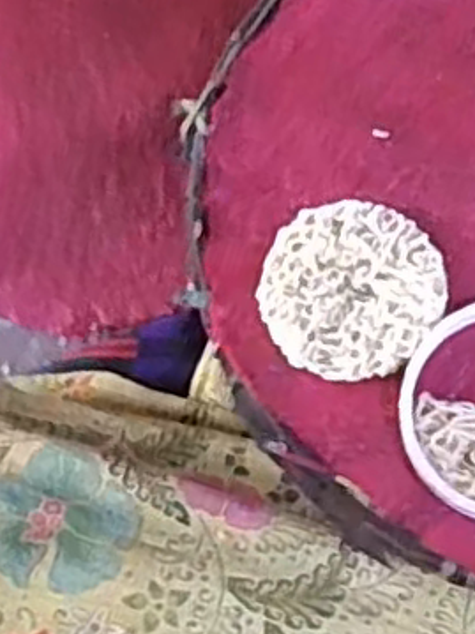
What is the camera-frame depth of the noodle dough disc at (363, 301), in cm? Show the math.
Edges: (255, 291), (448, 291)
Real size across the view ≈ 7.8 cm
Size in pixels = 448 − 255 = 193 px
Focal length ≈ 1080 px
Distance = focal length × real size / size in pixels = 1080 × 7.8 / 193 = 43.6 cm
